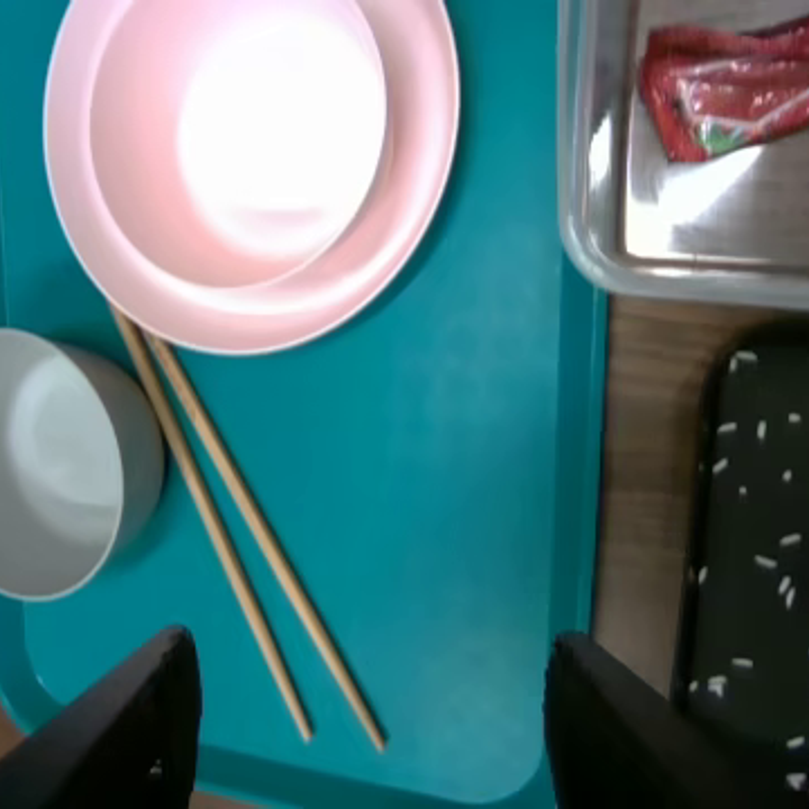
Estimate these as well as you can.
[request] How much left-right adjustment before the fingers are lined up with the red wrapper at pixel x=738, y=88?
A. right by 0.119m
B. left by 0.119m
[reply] A
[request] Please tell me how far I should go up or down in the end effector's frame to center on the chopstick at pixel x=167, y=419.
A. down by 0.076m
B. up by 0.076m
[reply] A
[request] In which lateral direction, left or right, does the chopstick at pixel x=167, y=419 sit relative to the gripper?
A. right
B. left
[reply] B
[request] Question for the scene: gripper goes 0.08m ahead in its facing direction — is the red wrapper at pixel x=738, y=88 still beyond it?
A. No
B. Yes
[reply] B
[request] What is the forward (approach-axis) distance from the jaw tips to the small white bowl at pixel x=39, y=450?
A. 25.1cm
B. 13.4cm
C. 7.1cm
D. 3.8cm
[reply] A
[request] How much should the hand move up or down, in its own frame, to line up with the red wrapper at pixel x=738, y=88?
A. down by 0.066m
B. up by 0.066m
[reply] B
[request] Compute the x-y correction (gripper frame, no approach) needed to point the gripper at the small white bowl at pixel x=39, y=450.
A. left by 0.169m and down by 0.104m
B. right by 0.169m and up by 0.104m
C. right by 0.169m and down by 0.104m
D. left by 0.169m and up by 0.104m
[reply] A
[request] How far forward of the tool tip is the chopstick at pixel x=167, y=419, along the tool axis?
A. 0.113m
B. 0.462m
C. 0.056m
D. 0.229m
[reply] D
